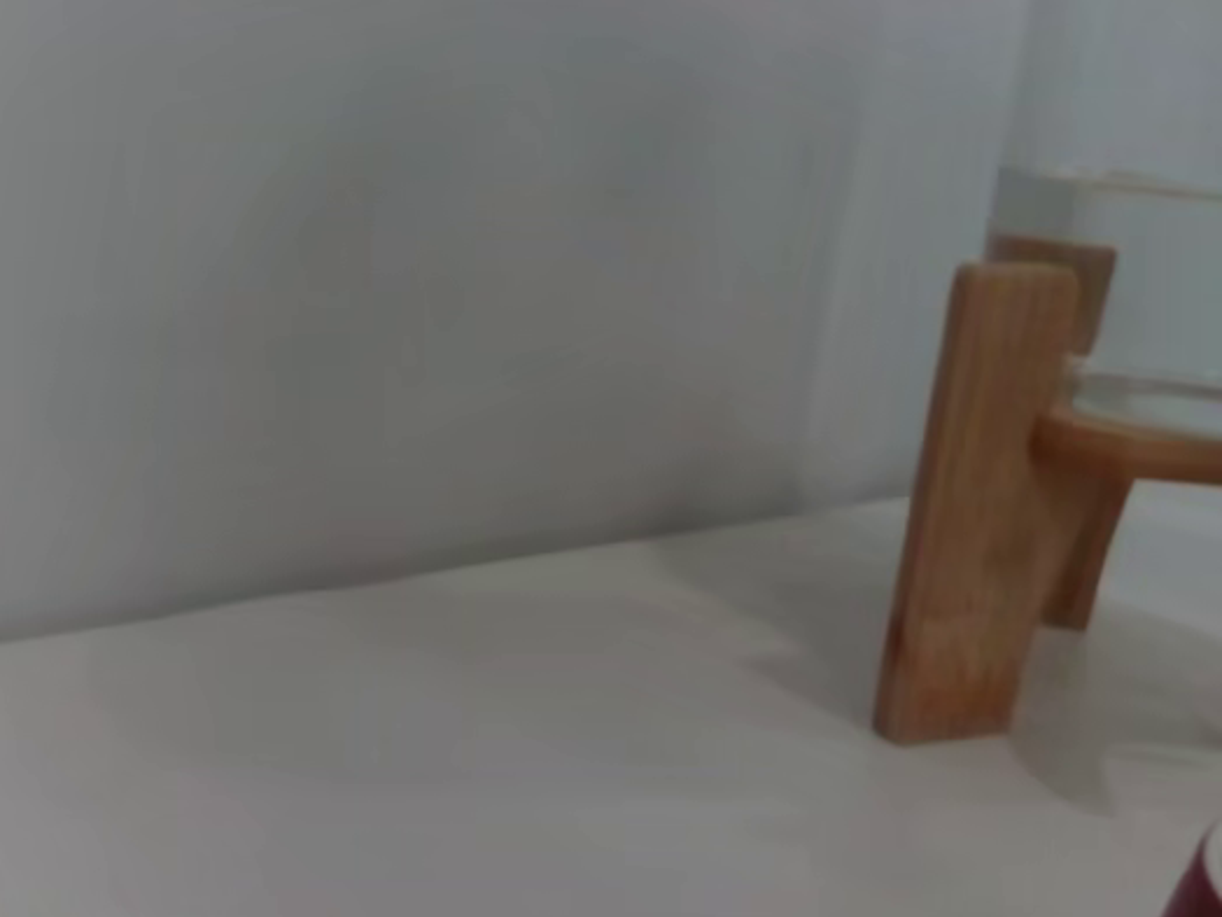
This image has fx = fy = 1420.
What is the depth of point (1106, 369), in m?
0.41
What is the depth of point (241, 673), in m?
0.44
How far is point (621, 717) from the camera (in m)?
0.43
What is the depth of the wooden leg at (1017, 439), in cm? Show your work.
True size ≈ 13.9 cm
Edge pixels: (962, 737), (1049, 269)
Size in the image = √((1049 − 962)² + (737 − 269)²) = 476 px
Depth = focal length × true size / size in the image = 1420 × 13.9 / 476 = 41.5 cm
